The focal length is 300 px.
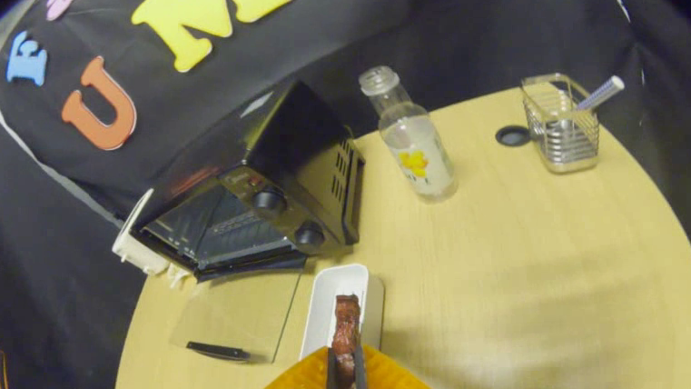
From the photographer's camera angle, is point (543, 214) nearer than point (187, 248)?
Yes

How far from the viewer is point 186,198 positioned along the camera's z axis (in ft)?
1.092

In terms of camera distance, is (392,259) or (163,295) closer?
(392,259)

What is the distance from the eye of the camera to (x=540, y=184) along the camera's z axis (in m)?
0.297

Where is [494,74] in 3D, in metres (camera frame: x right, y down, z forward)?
(0.303, -0.293, 0.501)

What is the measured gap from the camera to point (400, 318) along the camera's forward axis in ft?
0.901

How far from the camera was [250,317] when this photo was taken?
390 millimetres

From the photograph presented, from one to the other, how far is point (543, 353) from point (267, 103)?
0.461 metres

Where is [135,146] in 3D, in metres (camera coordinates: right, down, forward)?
(-0.599, -0.184, 0.675)

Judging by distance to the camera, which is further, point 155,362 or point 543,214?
point 155,362

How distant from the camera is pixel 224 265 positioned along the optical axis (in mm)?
476

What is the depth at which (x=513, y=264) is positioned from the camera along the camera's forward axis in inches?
9.90

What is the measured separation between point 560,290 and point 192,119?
0.781 metres

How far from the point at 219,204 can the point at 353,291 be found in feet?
1.380

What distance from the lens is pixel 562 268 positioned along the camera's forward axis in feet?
0.709

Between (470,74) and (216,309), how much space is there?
0.710 m

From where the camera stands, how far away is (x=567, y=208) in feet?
0.838

